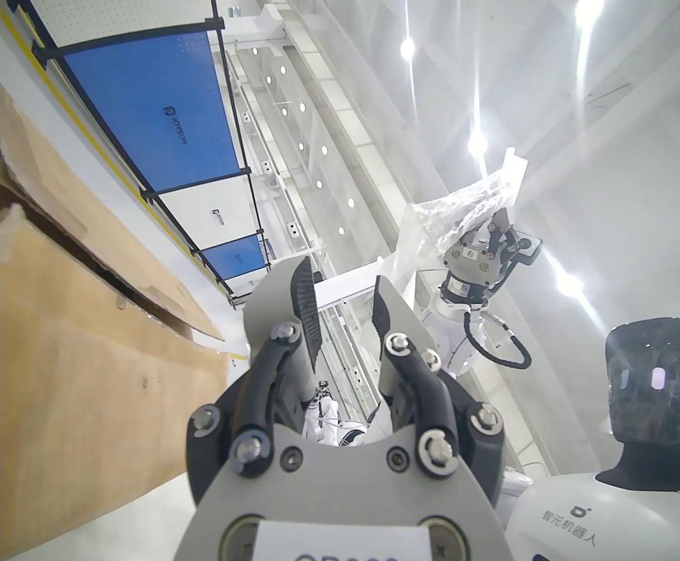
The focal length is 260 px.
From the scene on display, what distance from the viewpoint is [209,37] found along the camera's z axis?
1606mm

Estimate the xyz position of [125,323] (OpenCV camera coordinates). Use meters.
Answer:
(-0.145, 0.028, 0.159)

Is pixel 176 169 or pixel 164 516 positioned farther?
pixel 176 169

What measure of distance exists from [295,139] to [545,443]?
12251 millimetres

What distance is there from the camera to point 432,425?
0.226 feet

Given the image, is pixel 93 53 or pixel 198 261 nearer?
pixel 93 53

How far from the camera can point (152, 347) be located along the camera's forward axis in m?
0.187

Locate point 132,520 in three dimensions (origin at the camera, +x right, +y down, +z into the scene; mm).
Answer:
(-281, 314, 295)

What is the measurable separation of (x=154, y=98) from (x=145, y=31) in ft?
1.511

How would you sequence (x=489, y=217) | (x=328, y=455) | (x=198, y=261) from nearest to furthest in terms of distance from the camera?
1. (x=328, y=455)
2. (x=489, y=217)
3. (x=198, y=261)

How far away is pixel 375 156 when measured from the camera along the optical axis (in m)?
7.859

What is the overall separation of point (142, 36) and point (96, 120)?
2.439 ft

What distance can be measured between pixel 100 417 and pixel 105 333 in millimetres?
45

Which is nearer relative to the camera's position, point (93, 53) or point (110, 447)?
point (110, 447)

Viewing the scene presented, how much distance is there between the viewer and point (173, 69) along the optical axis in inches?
66.17

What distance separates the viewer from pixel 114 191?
1884mm

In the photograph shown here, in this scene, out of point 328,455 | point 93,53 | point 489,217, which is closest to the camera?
point 328,455

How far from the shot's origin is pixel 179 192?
8.686 feet

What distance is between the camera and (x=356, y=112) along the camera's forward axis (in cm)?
801.8

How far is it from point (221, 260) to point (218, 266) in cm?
17.1

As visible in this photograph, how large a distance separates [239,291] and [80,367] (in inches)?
229.90

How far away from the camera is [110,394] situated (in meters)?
0.134

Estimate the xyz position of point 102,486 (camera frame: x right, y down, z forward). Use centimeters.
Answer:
(-12.1, 10.2, 11.3)
